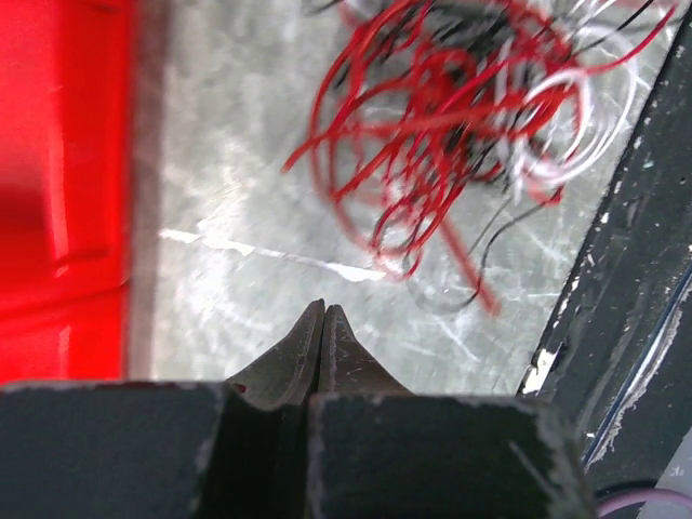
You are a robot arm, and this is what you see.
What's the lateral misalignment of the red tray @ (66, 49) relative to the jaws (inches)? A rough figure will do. left: 3 inches
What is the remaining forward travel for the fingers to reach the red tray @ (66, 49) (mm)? approx. 57 millimetres
